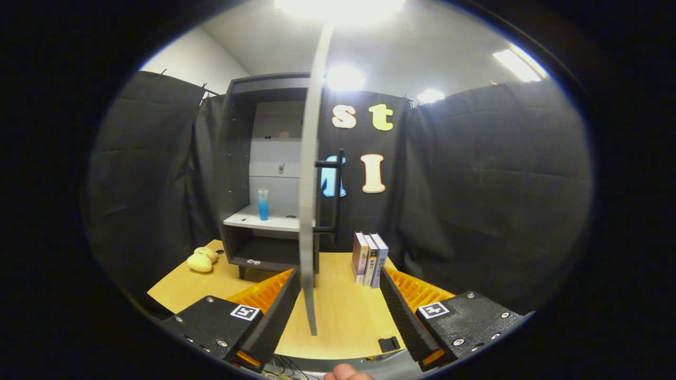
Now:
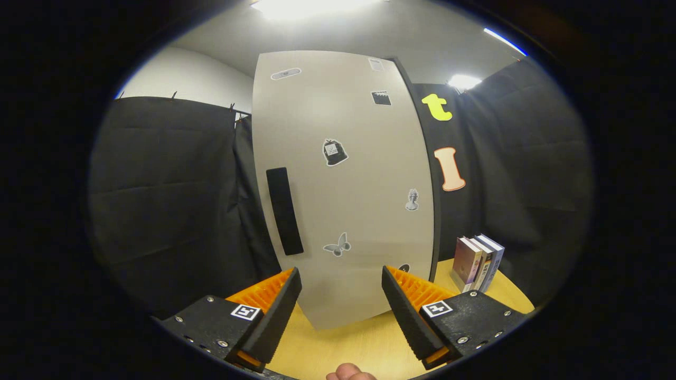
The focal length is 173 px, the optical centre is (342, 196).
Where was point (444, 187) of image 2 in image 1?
[364, 188]
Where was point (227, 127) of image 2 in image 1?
[193, 104]
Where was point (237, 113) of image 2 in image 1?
[206, 92]
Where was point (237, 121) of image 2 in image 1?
[204, 100]
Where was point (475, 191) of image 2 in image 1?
[395, 198]
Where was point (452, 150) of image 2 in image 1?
[380, 157]
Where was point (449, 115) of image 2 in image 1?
[389, 126]
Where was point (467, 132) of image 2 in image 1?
[402, 144]
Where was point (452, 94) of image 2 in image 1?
[404, 107]
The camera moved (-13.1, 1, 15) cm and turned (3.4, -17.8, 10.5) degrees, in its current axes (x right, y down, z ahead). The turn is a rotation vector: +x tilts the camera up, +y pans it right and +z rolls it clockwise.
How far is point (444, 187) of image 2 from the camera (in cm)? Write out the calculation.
In image 1: (364, 188)
Lens distortion: too large to triangulate
Depth ≈ 88.2 cm
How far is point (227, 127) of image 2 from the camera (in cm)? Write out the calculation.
In image 1: (193, 104)
Lens distortion: too large to triangulate
Depth ≈ 99.8 cm
